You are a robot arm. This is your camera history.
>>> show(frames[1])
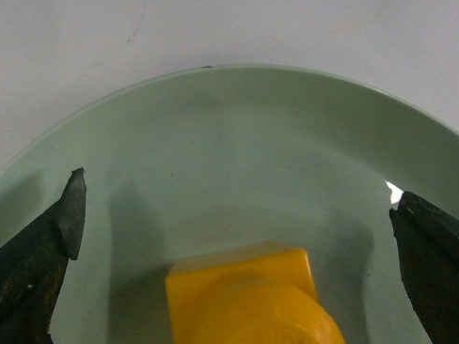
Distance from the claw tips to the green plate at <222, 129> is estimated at 2.9 cm.
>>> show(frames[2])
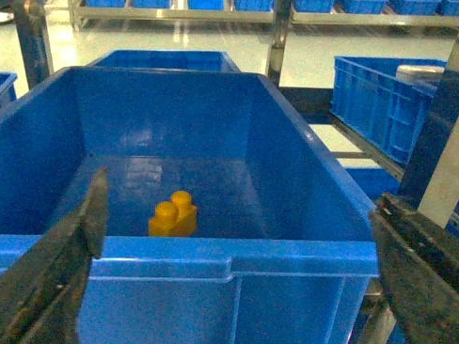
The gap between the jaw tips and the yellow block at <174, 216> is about 37.7 cm.
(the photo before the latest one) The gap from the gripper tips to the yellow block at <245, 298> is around 2.7 cm.
